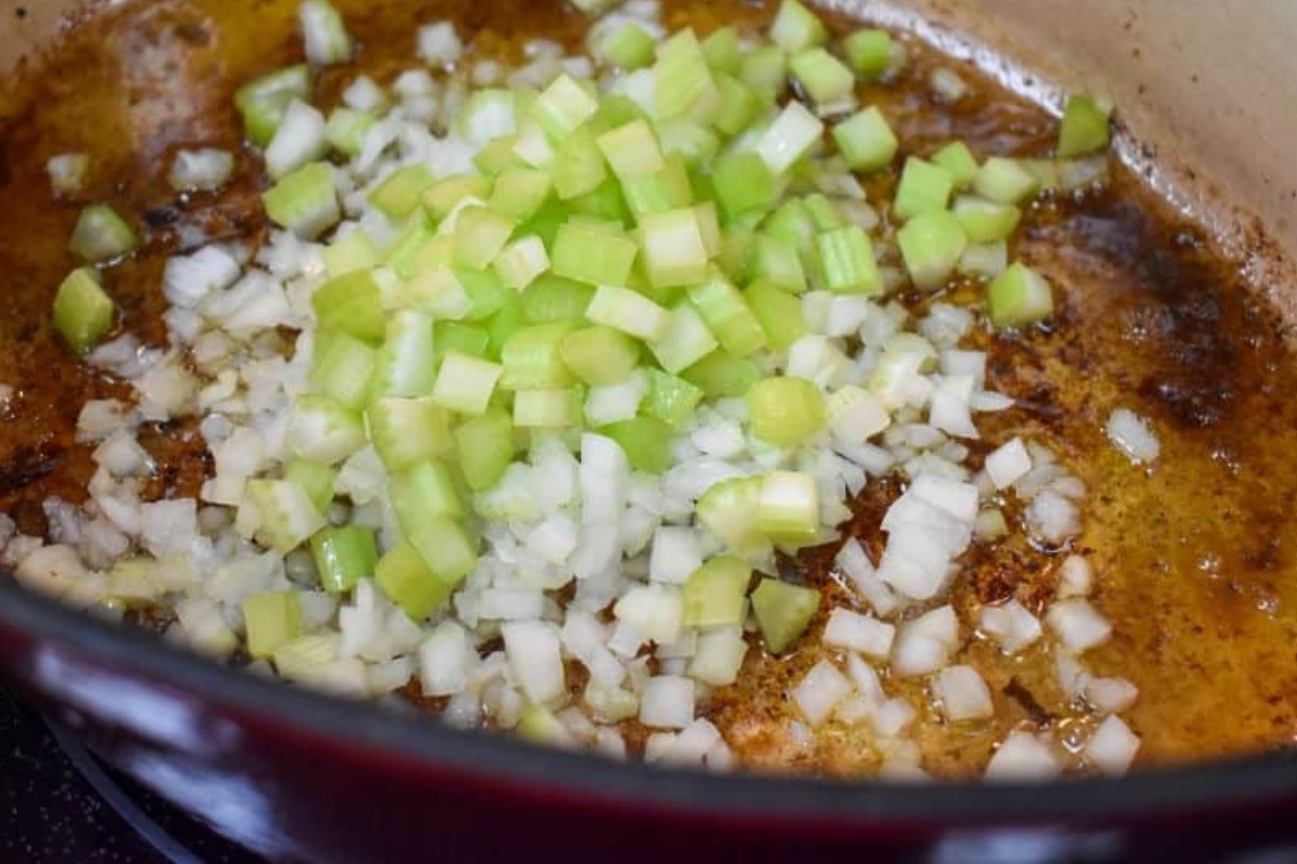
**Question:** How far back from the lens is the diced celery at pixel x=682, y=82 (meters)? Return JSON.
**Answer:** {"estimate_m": 0.338}

